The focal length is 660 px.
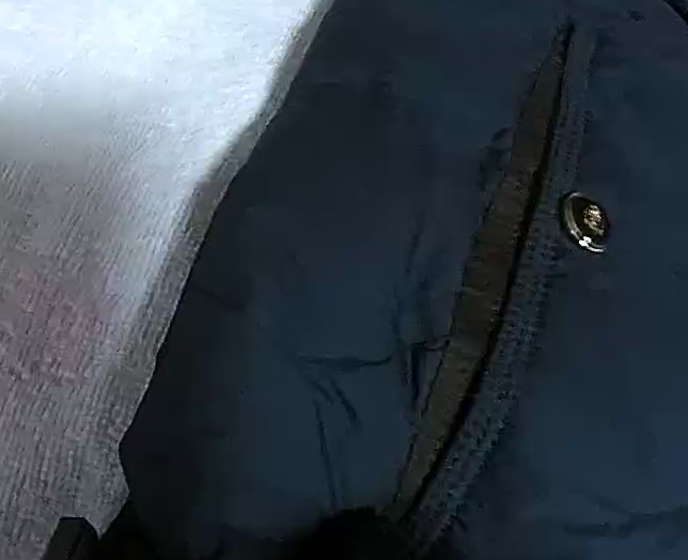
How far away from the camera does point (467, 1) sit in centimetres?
18.8

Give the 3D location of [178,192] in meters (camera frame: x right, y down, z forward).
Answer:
(-0.037, -0.021, 0.146)

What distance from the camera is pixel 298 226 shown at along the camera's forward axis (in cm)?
13.1

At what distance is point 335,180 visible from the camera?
0.139 m

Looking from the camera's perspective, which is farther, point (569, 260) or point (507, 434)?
point (569, 260)

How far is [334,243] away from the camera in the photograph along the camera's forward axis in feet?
0.428

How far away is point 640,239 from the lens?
6.24 inches

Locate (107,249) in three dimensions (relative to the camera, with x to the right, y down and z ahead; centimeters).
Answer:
(-5.2, -0.7, 13.7)

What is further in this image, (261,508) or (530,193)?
(530,193)

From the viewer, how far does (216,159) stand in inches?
6.01

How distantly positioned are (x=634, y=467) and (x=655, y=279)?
5.0cm

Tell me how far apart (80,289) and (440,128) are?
91mm

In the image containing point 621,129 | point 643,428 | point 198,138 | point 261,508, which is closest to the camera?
point 261,508

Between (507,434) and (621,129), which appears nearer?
(507,434)

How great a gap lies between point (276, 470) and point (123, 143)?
86 mm

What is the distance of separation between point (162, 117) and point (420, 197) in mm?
65

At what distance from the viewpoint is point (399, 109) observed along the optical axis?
15.4 cm

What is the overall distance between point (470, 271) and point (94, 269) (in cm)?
8.1

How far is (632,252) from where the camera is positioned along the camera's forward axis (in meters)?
0.155

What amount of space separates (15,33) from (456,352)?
0.456 ft

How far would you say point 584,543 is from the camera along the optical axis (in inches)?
4.73

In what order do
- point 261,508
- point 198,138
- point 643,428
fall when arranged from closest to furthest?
1. point 261,508
2. point 643,428
3. point 198,138

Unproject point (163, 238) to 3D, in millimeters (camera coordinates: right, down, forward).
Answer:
(-40, -10, 142)
